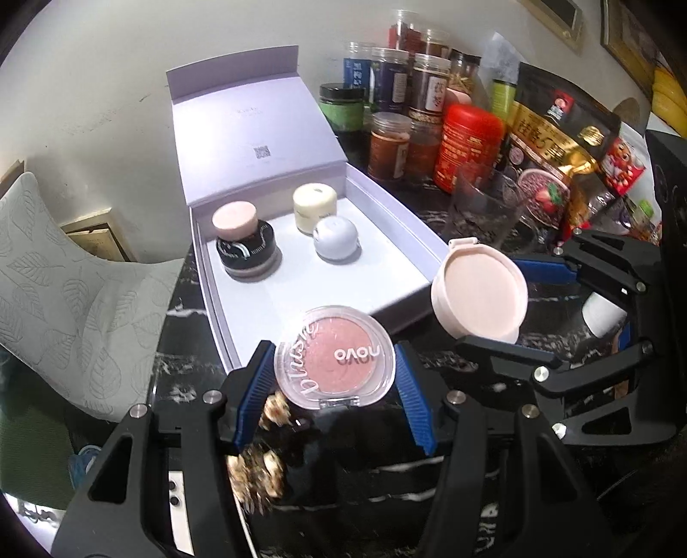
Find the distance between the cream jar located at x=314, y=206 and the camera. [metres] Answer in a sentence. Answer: The cream jar located at x=314, y=206 has a depth from the camera of 0.296 metres.
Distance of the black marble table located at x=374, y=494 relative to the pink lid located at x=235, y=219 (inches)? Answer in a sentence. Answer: The pink lid located at x=235, y=219 and the black marble table located at x=374, y=494 are 11.5 inches apart.
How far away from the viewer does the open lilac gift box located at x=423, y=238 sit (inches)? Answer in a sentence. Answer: From the lens, the open lilac gift box located at x=423, y=238 is about 10.7 inches away.
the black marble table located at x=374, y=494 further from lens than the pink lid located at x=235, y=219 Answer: nope
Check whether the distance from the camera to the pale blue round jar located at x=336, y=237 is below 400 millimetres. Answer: yep
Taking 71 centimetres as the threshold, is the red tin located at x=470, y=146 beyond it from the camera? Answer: nope
